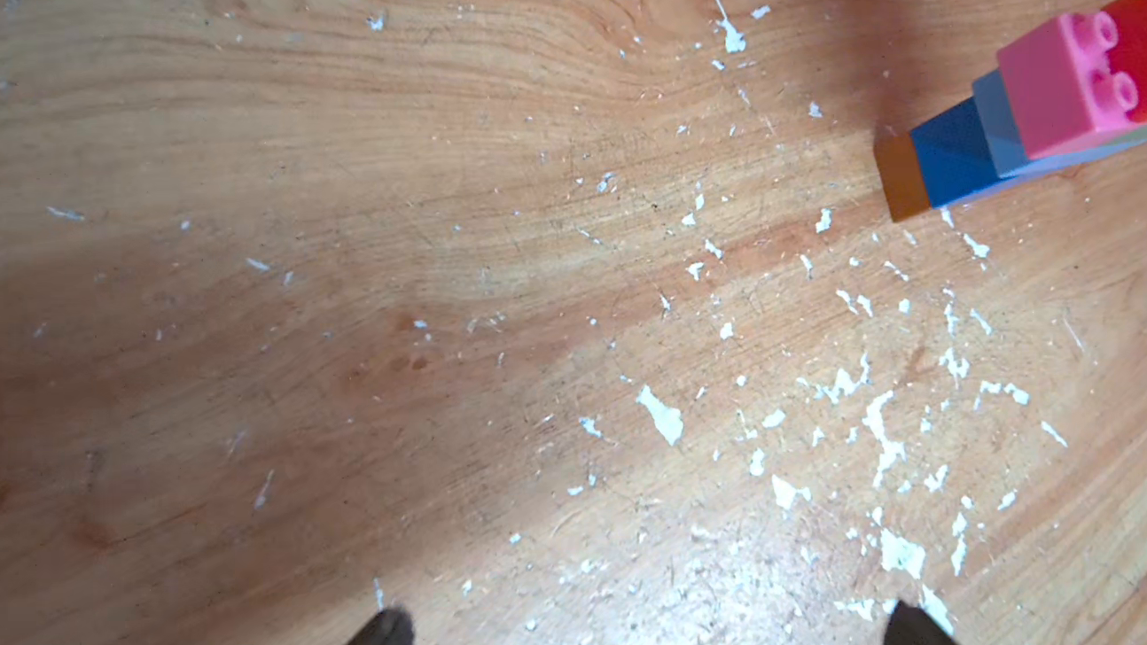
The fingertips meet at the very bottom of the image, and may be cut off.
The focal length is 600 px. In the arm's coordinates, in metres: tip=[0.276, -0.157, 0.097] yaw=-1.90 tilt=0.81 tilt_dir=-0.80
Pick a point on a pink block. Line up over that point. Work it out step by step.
Pink block: pixel (1072, 100)
Going straight down, the gripper lands at: (518, 556)
Error right in the image ≈ 0.126 m
Error up in the image ≈ 0.114 m
Image right, in the arm's axes = (cos(yaw), sin(yaw)) = (cos(-1.90), sin(-1.90)) = (-0.323, -0.946)
Image up, in the arm's axes = (-sin(yaw), cos(yaw)) = (0.946, -0.323)
Move = error right × image right + error up × image up = 0.126 × (-0.323, -0.946) + 0.114 × (0.946, -0.323) = (0.067, -0.156) m
Goal = tip + move = (0.276, -0.157) + (0.067, -0.156) = (0.343, -0.313) m
Distance to move = √(0.067² + (-0.156)²) = 0.170 m
Lined up already (within 0.02 m)? 0.170 ≥ 0.02, so no
